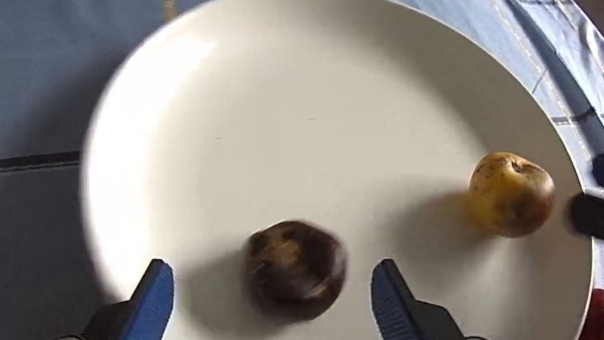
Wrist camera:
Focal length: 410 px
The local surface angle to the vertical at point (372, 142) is 87 degrees.
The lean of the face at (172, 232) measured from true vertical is 66 degrees.
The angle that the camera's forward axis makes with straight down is 33 degrees.
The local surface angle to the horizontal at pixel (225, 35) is 42 degrees.
